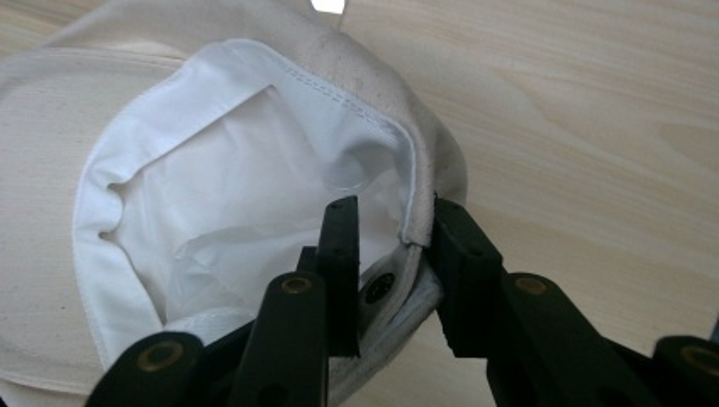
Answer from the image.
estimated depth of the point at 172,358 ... 5.8 cm
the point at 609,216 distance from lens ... 19.1 cm
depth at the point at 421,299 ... 9.0 cm
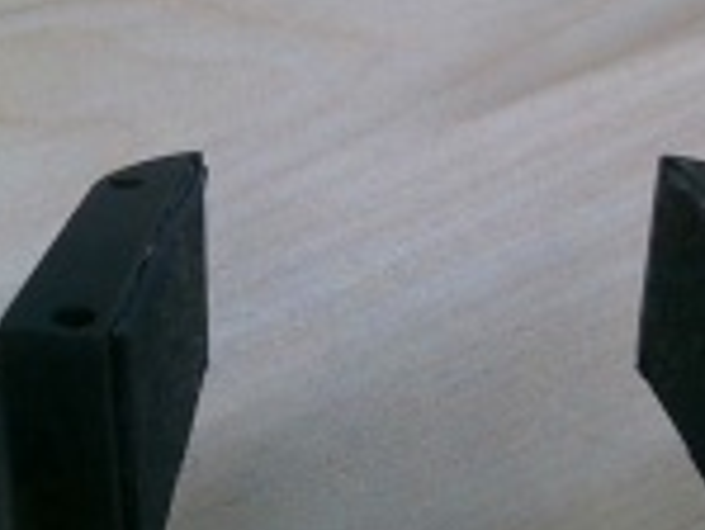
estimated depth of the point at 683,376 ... 9.9 cm
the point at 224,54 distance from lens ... 15.8 cm
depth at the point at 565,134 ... 15.7 cm
